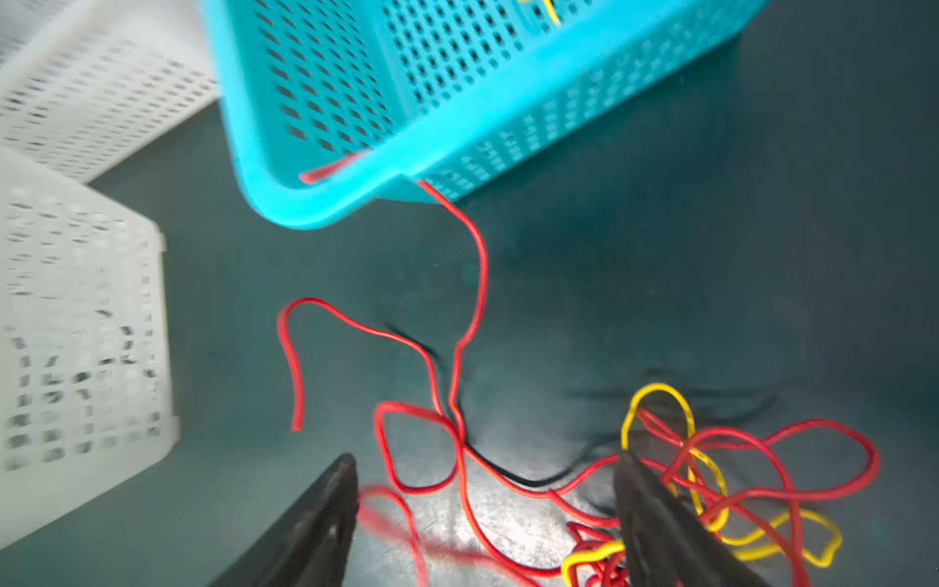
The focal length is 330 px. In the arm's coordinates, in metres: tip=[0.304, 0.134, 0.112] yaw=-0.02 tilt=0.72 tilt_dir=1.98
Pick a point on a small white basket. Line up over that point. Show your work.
Small white basket: pixel (105, 66)
Going straight down, the gripper lands at: (539, 410)
Error right in the picture ≈ -0.273 m
Error up in the picture ≈ 0.208 m
Picture right, in the arm's axes = (cos(yaw), sin(yaw)) = (cos(-0.02), sin(-0.02)) = (1.000, -0.020)
Picture up, in the arm's axes = (-sin(yaw), cos(yaw)) = (0.020, 1.000)
Move = error right * picture right + error up * picture up = -0.273 * (1.000, -0.020) + 0.208 * (0.020, 1.000) = (-0.269, 0.213) m
Target = tip + move = (0.304, 0.134) + (-0.269, 0.213) = (0.035, 0.347) m
Length of the move = sqrt((-0.269)^2 + 0.213^2) = 0.343 m
Lined up before moving (within 0.02 m)? 0.343 >= 0.02, so no
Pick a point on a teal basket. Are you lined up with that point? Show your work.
Teal basket: pixel (438, 88)
Going straight down, the gripper lands at: (539, 410)
Error right in the picture ≈ -0.061 m
Error up in the picture ≈ 0.194 m
Picture right, in the arm's axes = (cos(yaw), sin(yaw)) = (cos(-0.02), sin(-0.02)) = (1.000, -0.020)
Picture up, in the arm's axes = (-sin(yaw), cos(yaw)) = (0.020, 1.000)
Move = error right * picture right + error up * picture up = -0.061 * (1.000, -0.020) + 0.194 * (0.020, 1.000) = (-0.057, 0.195) m
Target = tip + move = (0.304, 0.134) + (-0.057, 0.195) = (0.247, 0.329) m
Length of the move = sqrt((-0.057)^2 + 0.195^2) = 0.203 m
Lined up (within 0.02 m)? 0.203 >= 0.02, so no
